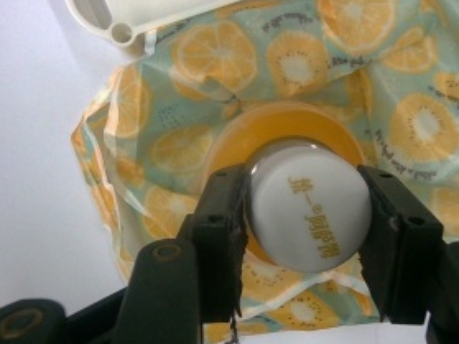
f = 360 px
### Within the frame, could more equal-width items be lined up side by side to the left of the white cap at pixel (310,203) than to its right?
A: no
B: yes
B

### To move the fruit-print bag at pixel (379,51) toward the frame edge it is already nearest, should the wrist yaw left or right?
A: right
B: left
B

